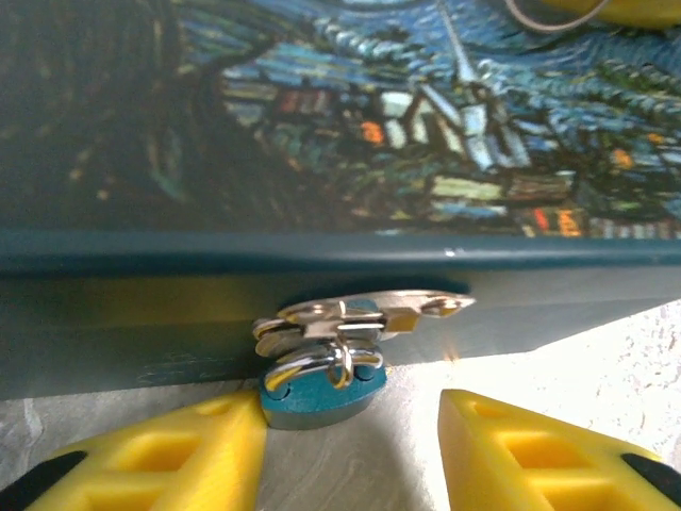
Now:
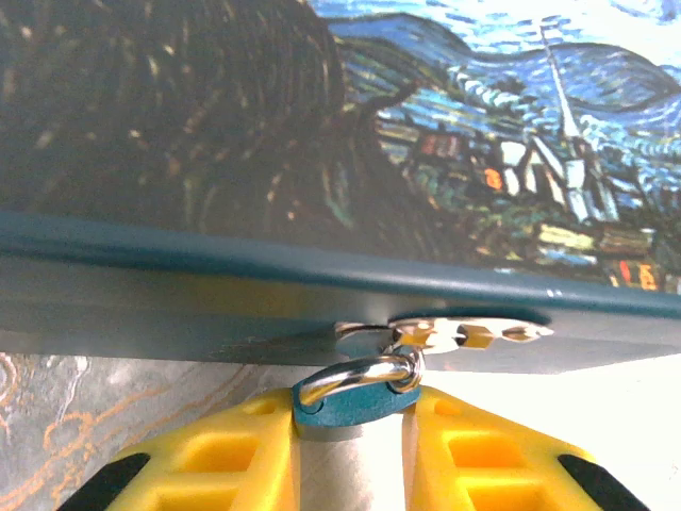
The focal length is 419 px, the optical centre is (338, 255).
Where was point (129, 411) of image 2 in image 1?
hidden
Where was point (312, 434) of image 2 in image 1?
moved
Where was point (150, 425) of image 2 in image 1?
hidden
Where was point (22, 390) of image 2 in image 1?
out of view
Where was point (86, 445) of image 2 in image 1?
out of view
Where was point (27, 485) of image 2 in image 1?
out of view
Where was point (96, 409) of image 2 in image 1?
hidden
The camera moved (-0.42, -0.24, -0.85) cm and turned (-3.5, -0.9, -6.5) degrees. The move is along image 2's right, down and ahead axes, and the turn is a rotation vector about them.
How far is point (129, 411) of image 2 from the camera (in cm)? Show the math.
Same point in image 1: hidden, so can't triangulate
Depth ≈ 9.6 cm
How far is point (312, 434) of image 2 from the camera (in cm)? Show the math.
Same point in image 1: it moved, so can't triangulate
Depth ≈ 7.6 cm
